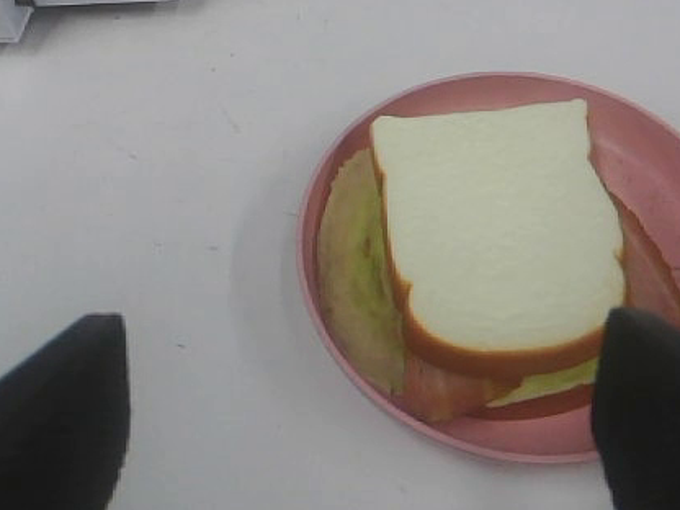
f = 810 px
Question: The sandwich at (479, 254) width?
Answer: That'd be about 0.142 m.

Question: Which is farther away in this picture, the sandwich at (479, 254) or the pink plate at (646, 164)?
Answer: the pink plate

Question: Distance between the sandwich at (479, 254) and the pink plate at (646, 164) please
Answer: It comes to 0.129 m.

